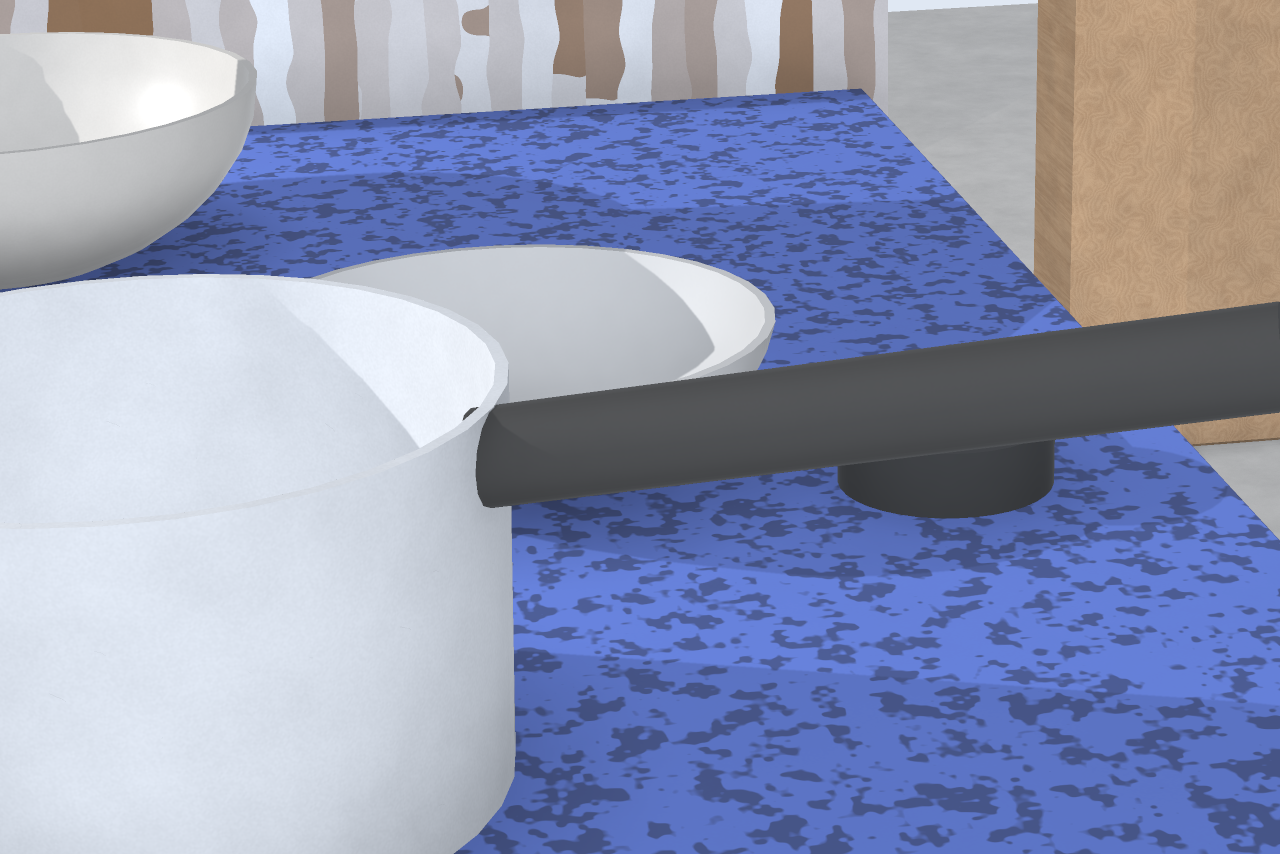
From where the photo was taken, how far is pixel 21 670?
596mm

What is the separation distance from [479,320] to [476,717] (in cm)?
30.5

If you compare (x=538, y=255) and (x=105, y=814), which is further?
(x=538, y=255)

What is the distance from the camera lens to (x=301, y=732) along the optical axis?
2.014 feet

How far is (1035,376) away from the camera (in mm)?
602

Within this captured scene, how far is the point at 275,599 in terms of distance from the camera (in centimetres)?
60.1

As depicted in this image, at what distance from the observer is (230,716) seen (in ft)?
1.986

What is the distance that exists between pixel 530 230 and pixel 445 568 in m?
0.496

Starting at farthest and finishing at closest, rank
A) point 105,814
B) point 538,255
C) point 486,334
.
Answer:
point 538,255, point 486,334, point 105,814

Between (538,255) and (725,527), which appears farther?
(538,255)

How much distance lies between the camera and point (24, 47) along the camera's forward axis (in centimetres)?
117.3

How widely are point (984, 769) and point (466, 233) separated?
1.564ft

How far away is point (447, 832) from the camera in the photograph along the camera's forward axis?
652 millimetres

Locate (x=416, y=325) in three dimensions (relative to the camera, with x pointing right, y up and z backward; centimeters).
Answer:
(-5.3, 2.4, -71.7)

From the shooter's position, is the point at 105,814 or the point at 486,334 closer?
the point at 105,814

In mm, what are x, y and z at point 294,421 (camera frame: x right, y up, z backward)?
(-86, 1, -747)

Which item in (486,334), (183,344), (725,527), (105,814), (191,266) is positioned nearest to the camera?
(105,814)

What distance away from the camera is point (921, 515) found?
2.737ft

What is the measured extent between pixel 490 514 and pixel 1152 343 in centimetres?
14.8

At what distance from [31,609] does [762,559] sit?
26.6 cm

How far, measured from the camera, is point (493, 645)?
0.660 metres

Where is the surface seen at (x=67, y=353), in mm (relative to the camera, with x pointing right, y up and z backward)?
(-141, 18, -742)

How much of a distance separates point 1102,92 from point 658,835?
8.198 ft
